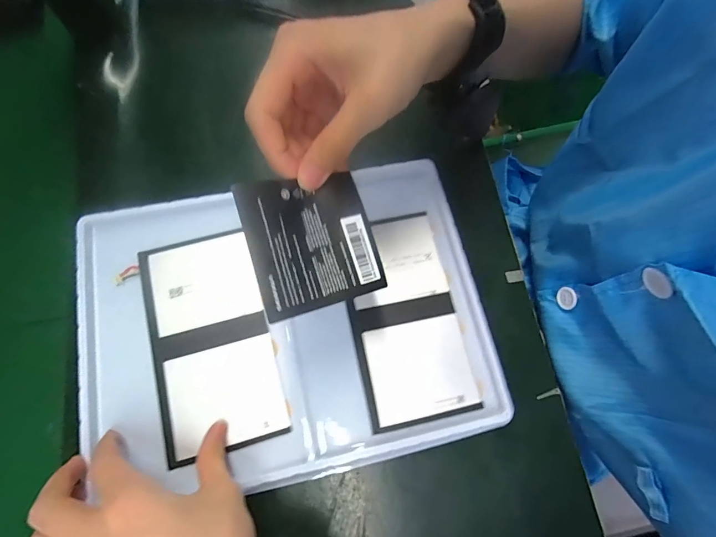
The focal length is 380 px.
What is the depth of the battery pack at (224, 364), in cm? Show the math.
Edges: (186, 242), (233, 449)
Physical size ≈ 17.3 cm
Size in the image = √((233 − 186)² + (449 − 242)²) = 212 px
Distance from the camera = focal length × physical size / size in the image = 380 × 17.3 / 212 = 31.0 cm
